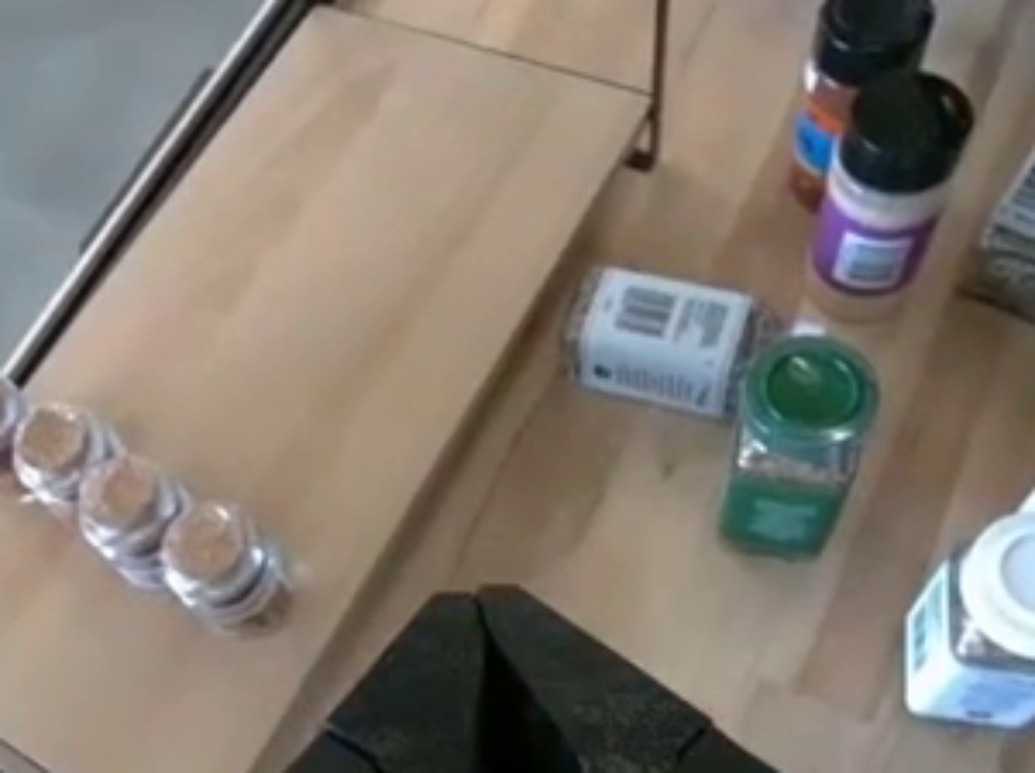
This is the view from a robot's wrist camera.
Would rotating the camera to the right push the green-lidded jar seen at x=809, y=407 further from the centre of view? No.
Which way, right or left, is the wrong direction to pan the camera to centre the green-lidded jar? Left.
